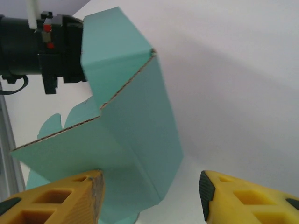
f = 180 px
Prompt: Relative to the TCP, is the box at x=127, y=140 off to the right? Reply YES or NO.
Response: NO.

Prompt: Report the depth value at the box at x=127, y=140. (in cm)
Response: 8.9 cm.

